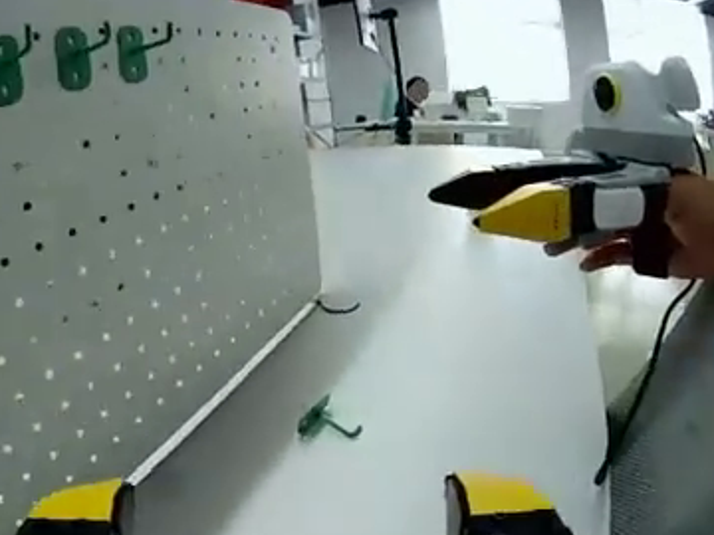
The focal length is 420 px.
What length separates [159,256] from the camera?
290mm

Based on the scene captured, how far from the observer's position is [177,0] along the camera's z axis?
26.7 centimetres

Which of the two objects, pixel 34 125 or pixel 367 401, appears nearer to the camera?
pixel 34 125

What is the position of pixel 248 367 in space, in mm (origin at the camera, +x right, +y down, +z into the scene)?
(-111, 105, 418)

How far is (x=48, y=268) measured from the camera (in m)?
0.201

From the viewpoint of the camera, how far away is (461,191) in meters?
0.259

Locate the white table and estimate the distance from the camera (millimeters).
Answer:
[439,379], 392 millimeters

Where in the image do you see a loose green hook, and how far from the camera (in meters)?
(326, 421), 0.339 meters

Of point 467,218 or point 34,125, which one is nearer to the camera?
point 34,125

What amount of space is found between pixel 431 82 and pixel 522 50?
4.498 ft

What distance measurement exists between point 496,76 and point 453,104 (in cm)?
181.8

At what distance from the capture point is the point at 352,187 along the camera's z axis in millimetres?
1192

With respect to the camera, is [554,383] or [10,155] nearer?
[10,155]

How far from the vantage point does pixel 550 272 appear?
0.597m

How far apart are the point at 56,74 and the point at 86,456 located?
0.260 m

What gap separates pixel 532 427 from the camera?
1.053 feet

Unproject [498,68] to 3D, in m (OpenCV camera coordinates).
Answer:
(1.954, -2.598, 4.882)

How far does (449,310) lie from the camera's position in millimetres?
515

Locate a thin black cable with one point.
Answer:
(342, 312)

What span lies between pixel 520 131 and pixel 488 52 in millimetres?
2169
